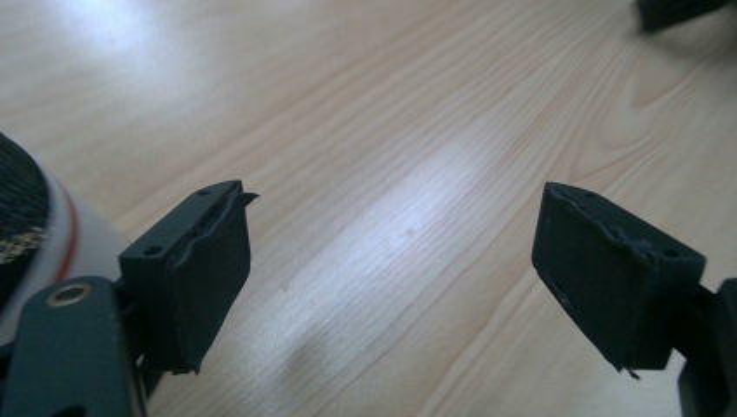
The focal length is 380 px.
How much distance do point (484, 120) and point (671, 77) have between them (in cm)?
12.6

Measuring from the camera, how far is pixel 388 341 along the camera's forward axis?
142 mm

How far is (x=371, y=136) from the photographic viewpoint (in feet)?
0.638

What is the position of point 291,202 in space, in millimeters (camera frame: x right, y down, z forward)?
(-35, -3, 173)

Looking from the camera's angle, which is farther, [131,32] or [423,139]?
[131,32]

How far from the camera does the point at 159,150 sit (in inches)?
7.37

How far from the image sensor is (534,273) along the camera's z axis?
157 millimetres

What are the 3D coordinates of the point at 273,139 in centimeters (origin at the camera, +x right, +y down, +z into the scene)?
(-4.8, -3.5, 19.2)

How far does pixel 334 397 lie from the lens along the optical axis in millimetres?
132

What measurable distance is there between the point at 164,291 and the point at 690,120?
0.262 meters

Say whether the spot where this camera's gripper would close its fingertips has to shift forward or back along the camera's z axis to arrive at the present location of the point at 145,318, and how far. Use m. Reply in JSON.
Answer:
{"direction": "back", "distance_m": 0.042}

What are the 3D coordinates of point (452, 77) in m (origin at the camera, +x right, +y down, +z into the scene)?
(0.049, -0.077, 0.220)

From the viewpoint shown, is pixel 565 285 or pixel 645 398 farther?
pixel 645 398

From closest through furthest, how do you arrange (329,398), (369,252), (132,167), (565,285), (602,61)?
1. (565,285)
2. (329,398)
3. (369,252)
4. (132,167)
5. (602,61)

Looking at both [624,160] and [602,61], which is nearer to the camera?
[624,160]

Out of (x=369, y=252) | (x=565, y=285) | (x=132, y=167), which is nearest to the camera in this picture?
(x=565, y=285)

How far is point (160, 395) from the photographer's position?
131 mm

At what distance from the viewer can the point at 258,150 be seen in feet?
0.618

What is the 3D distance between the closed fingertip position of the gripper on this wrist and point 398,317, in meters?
0.053

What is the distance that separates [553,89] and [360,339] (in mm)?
177

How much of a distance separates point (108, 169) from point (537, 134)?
21.6 centimetres

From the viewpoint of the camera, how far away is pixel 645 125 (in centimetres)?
20.3

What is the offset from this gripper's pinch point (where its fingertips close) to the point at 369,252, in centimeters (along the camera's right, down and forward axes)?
(-1.0, 1.7, 4.9)

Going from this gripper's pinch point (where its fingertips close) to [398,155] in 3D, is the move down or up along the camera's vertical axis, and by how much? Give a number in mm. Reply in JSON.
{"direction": "up", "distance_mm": 29}

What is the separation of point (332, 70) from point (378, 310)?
0.471 feet

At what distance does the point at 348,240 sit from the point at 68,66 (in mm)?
201

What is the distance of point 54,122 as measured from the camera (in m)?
0.196
